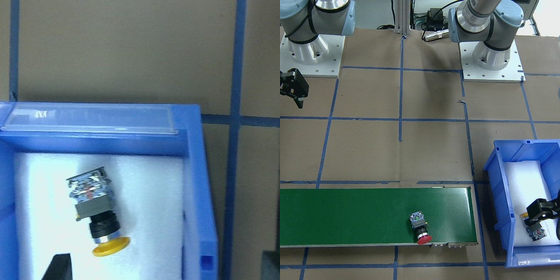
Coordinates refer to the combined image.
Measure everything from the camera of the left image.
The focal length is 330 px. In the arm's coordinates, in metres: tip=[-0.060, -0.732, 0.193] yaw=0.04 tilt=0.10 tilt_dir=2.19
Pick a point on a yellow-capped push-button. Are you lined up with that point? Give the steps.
Yellow-capped push-button: pixel (95, 215)
Where the gripper would land: (162, 196)
Error right in the picture ≈ -0.062 m
Error up in the picture ≈ -0.012 m
Picture right, in the arm's axes = (cos(yaw), sin(yaw)) = (cos(0.04), sin(0.04)) = (0.999, 0.040)
Picture up, in the arm's axes = (-sin(yaw), cos(yaw)) = (-0.040, 0.999)
Move = error right * picture right + error up * picture up = -0.062 * (0.999, 0.040) + (-0.012) * (-0.040, 0.999) = (-0.061, -0.014) m
Target = tip + move = (-0.060, -0.732) + (-0.061, -0.014) = (-0.121, -0.746) m
Length of the move = sqrt((-0.061)^2 + (-0.014)^2) = 0.063 m
Lined up (within 0.02 m)? 0.063 >= 0.02, so no
